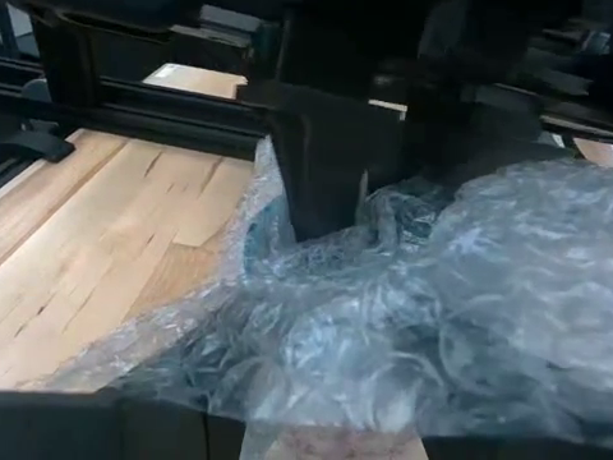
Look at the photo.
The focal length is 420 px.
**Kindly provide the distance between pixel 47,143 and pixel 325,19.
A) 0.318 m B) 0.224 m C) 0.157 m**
A

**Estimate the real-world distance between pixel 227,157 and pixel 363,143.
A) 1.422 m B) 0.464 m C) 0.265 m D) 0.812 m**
C

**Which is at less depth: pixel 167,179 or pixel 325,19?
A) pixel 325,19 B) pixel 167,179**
A

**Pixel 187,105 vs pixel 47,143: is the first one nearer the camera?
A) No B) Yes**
A

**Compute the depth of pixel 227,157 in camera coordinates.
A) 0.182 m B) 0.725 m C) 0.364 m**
C

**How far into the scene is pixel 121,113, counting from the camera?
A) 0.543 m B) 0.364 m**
B

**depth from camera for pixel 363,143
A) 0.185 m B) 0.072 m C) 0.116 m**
C

